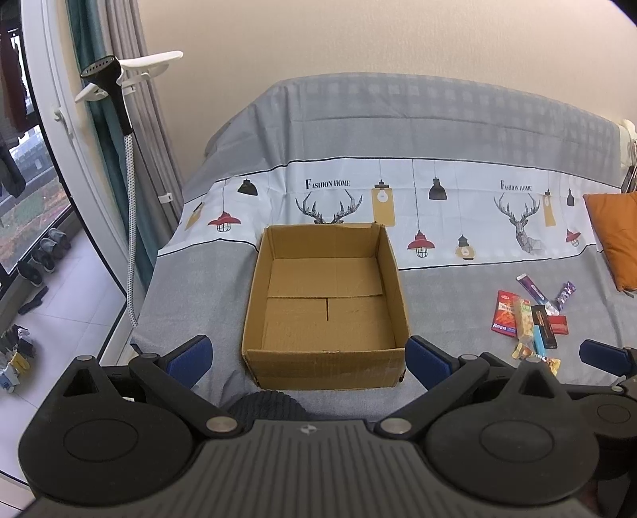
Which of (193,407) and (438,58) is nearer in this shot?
(193,407)

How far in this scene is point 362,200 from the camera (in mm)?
801

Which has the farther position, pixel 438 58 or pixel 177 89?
pixel 177 89

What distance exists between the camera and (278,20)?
71.7 cm

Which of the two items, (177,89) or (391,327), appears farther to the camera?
(177,89)

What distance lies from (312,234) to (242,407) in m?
0.422

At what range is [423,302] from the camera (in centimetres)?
67.4

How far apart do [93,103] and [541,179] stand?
1.499 meters

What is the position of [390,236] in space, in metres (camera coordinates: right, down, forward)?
(0.212, -0.082, 0.793)

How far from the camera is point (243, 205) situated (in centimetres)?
73.3

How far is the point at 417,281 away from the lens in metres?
0.725

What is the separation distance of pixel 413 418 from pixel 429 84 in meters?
0.942

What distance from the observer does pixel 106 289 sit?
148.7 cm

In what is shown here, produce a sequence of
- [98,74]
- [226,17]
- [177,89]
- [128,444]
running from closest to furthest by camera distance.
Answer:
[128,444] < [98,74] < [226,17] < [177,89]

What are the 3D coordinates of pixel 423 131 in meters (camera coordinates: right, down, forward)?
(0.323, -0.394, 0.767)

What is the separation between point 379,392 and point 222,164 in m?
0.751

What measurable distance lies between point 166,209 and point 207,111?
397 millimetres

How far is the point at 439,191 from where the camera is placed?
2.586 feet

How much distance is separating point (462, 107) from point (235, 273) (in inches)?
31.61

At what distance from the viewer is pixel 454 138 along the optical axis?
76.1 cm

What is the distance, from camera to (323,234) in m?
0.706

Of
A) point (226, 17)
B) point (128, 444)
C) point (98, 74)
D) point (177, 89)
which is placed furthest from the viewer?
point (177, 89)

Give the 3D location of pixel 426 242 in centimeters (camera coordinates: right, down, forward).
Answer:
(31.6, -6.7, 78.4)
